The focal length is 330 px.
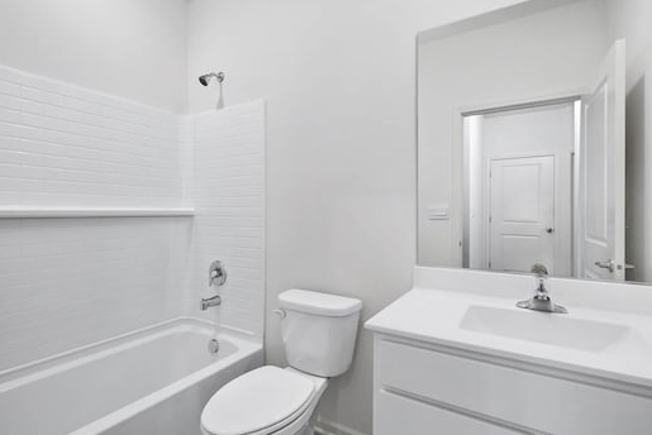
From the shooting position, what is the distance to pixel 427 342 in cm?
94

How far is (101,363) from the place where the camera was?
1777 mm

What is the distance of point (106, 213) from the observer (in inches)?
71.9

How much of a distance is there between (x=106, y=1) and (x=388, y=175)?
192cm

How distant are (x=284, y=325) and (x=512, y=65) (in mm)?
1510

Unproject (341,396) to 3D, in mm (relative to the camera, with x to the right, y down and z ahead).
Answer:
(76, 917, 1715)

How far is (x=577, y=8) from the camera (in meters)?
1.19

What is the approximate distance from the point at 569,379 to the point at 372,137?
1.17m

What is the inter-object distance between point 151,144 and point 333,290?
1.49 meters

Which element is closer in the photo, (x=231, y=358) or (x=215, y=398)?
(x=215, y=398)

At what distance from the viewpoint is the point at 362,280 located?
1.64m

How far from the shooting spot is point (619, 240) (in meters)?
1.14

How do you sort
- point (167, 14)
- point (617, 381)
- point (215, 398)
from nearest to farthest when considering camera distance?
point (617, 381) → point (215, 398) → point (167, 14)

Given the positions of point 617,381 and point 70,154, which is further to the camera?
point 70,154

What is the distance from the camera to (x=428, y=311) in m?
1.14

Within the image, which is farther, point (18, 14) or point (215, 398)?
point (18, 14)

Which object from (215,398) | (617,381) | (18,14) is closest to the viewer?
(617,381)

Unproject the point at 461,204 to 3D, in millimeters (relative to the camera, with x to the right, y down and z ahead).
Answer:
(571, -57, 1416)

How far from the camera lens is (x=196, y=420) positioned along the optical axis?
157 centimetres

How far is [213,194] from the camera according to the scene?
85.7 inches

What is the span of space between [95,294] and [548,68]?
2391 millimetres

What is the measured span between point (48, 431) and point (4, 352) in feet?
1.38

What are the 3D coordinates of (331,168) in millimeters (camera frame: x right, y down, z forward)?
(24, -253, 1724)
